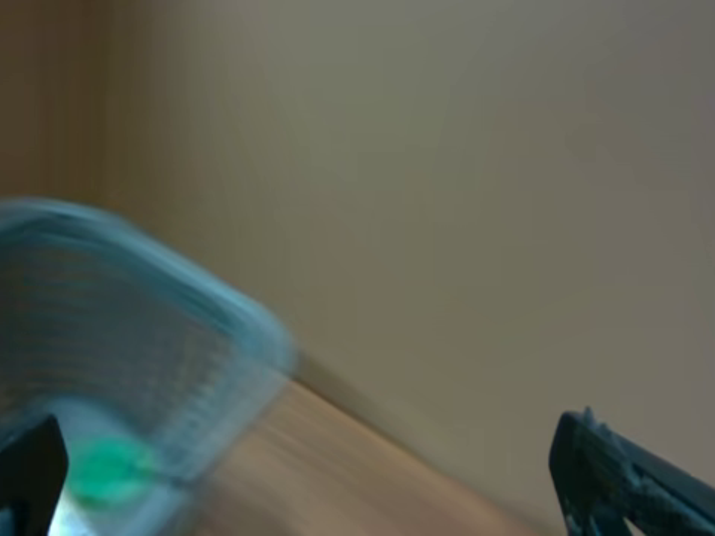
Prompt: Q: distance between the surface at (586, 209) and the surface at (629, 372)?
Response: About 18.7 cm

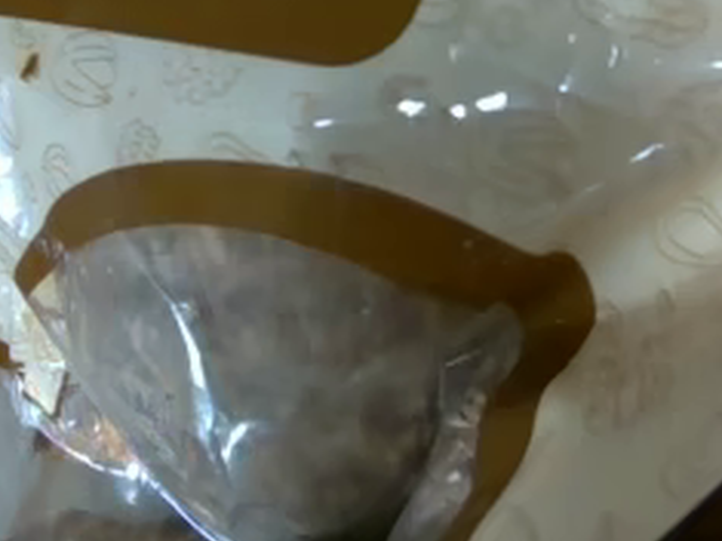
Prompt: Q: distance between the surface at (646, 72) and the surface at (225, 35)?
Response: About 3.3 cm

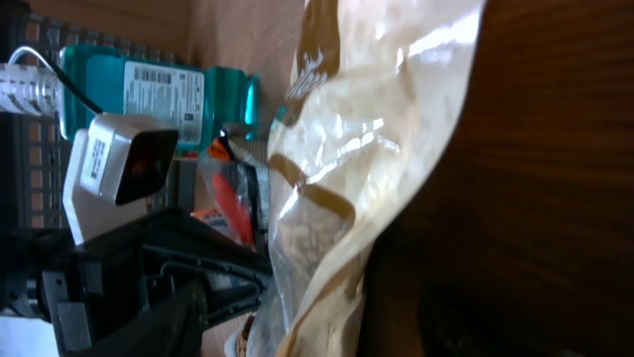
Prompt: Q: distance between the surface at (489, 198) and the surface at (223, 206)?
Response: About 16.4 cm

